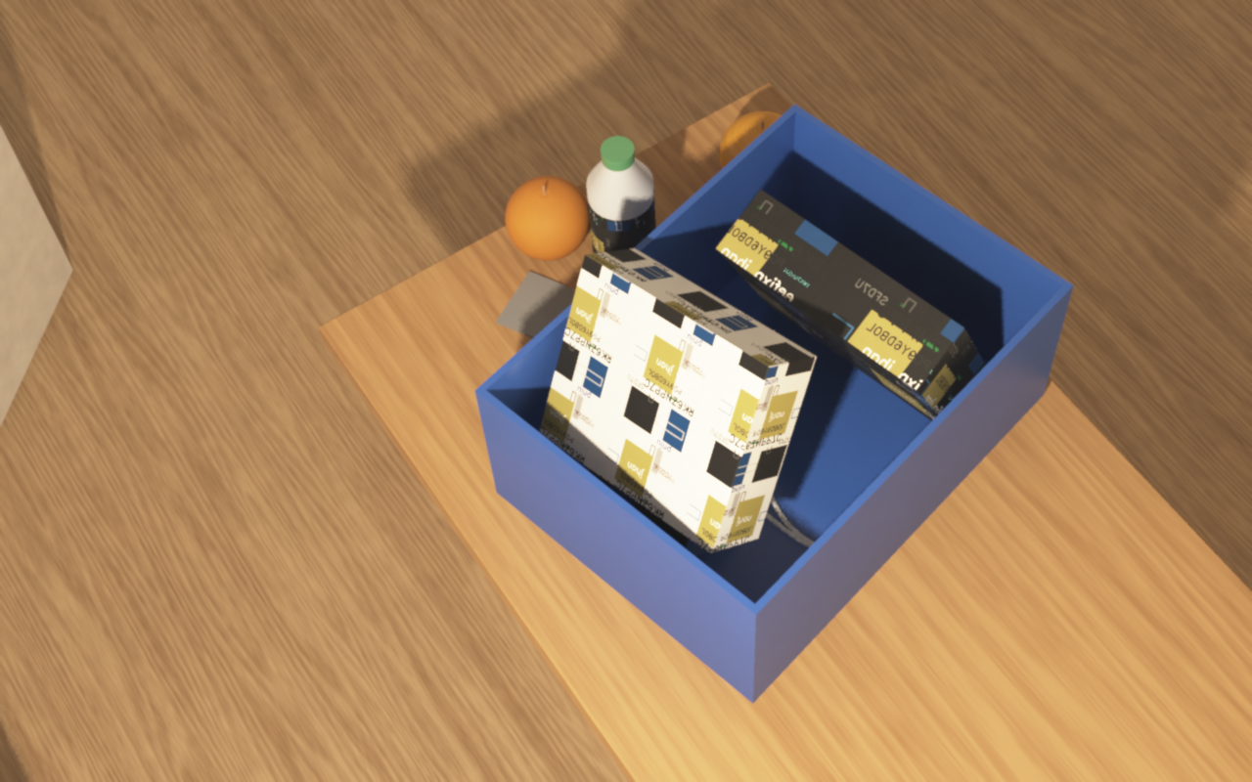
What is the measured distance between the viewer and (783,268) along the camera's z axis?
1.558 meters

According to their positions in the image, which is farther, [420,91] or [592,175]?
[420,91]

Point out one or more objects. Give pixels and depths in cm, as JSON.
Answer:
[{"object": "bottle", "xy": [620, 197], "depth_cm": 167.5}]

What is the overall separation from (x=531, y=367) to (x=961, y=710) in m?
0.452

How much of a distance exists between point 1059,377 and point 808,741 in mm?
1105

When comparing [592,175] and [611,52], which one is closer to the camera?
[592,175]

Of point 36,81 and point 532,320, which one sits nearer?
point 532,320

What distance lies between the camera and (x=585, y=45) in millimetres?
2847

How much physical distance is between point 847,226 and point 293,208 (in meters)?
1.202

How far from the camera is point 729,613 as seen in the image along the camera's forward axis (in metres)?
1.437

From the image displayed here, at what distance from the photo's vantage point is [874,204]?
1664 millimetres

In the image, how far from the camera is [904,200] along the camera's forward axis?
1.626m

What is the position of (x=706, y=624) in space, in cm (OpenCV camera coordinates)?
(6.4, 18.6, 149.1)

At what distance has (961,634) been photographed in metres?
1.565

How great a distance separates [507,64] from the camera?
2834 mm

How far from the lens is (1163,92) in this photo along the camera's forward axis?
2.747 meters

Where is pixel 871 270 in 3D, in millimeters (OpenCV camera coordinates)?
(202, -99, 1532)

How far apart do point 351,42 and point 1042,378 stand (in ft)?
5.077
